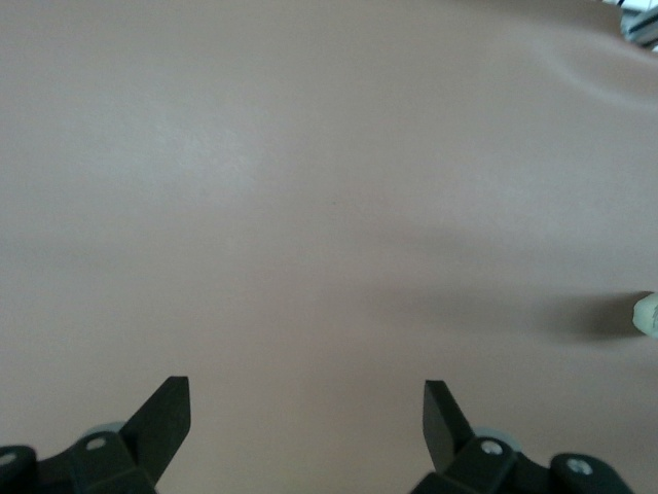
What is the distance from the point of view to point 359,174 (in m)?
0.597

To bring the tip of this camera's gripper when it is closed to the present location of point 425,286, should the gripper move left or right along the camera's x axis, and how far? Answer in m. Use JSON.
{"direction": "right", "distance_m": 0.156}

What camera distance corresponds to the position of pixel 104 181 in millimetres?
586

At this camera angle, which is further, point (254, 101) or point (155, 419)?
point (254, 101)

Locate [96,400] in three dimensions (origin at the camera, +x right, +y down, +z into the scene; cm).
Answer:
(-37.9, 24.0, 63.5)

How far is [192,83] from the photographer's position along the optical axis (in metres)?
0.571

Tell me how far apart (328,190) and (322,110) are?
0.383ft

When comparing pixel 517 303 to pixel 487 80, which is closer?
pixel 487 80

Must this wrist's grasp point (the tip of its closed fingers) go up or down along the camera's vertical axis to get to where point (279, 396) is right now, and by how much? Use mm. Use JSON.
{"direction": "down", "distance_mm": 173}

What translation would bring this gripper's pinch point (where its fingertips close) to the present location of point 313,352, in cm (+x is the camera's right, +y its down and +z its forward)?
(-2.0, 9.9, 47.1)

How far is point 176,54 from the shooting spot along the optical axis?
0.564 m

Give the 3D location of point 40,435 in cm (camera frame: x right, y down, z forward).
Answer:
(-47.2, 29.8, 64.0)

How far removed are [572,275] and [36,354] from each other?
33.72 inches

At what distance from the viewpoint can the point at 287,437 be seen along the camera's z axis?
0.655m

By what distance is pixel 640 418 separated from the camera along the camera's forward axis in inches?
26.45

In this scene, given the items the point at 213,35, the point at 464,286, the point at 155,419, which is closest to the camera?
the point at 155,419

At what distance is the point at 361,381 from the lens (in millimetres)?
645

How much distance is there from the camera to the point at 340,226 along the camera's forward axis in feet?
1.994

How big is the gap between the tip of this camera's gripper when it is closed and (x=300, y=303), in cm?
46.1

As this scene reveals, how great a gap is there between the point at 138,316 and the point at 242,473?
0.313 metres

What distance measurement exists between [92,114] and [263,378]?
471 mm

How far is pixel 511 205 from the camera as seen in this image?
61.1 centimetres

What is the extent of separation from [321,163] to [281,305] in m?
0.226

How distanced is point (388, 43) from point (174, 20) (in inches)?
12.01

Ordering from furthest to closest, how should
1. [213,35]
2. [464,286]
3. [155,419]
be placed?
1. [464,286]
2. [213,35]
3. [155,419]

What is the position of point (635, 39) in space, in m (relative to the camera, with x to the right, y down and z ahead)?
(0.441, -0.307, 0.575)

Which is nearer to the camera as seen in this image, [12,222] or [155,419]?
[155,419]
